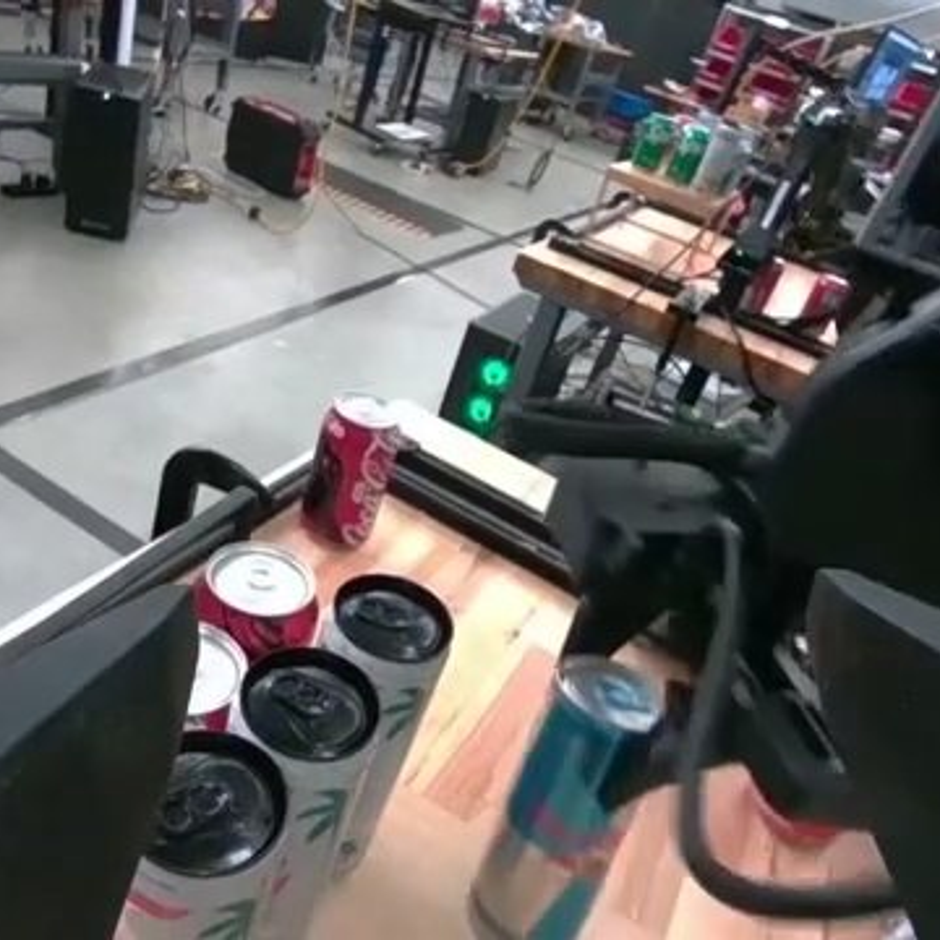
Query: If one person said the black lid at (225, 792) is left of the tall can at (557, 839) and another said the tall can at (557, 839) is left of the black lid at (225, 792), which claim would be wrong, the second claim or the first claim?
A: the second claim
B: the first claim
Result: A
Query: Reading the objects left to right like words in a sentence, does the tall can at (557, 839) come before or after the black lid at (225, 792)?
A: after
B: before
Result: A
